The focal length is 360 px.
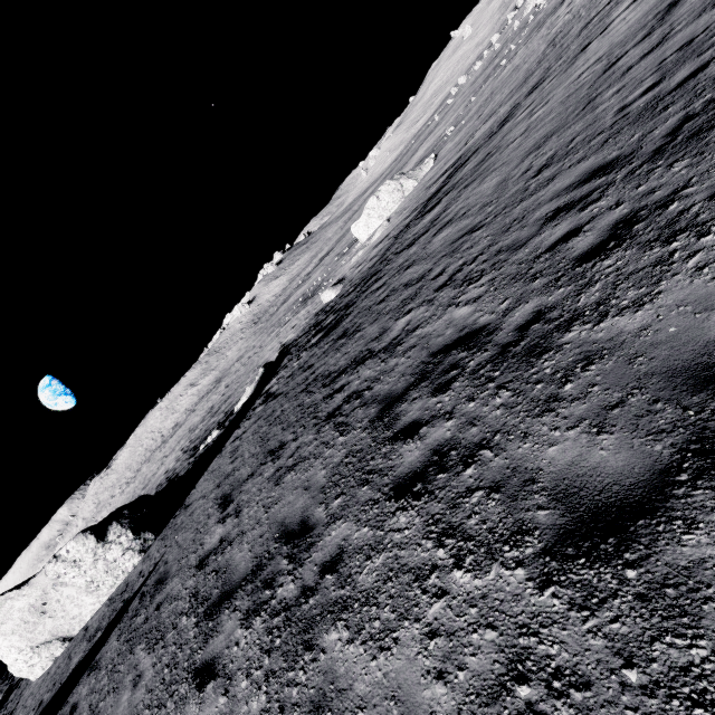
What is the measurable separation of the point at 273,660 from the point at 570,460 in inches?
149

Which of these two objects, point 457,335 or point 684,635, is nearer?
point 684,635

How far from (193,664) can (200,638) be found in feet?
1.27

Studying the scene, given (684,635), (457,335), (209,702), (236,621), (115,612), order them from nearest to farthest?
1. (684,635)
2. (209,702)
3. (236,621)
4. (457,335)
5. (115,612)

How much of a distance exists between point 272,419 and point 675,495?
11.5 m

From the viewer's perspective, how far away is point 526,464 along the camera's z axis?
3.32 metres

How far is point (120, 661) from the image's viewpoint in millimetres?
7055

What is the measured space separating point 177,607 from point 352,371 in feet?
20.2

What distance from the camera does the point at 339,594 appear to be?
3.90 m

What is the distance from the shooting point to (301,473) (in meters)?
7.12

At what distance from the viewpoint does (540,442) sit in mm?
3379

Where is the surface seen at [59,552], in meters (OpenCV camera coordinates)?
(-9.58, 6.28, 11.51)

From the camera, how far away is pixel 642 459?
2596mm

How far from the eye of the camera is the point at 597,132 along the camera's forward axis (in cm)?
817

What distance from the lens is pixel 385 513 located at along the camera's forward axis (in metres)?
4.29

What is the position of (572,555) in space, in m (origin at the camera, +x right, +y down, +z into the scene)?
(1.49, 1.38, 2.48)

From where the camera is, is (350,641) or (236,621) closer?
(350,641)

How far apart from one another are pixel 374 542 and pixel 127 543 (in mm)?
12122

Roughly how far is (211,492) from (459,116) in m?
43.7

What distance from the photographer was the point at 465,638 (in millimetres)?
2621

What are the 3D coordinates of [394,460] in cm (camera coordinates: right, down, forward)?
(52, 144, 498)

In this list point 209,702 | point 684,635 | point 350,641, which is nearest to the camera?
point 684,635

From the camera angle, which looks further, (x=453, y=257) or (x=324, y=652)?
(x=453, y=257)
